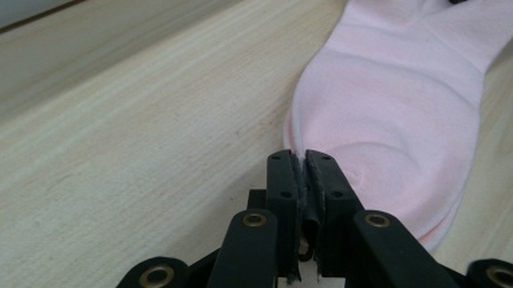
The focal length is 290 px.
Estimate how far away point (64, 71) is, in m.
0.124
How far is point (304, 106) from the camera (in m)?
0.123
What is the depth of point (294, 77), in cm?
13.8
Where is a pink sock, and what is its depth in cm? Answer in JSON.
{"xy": [385, 111], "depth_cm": 13.7}
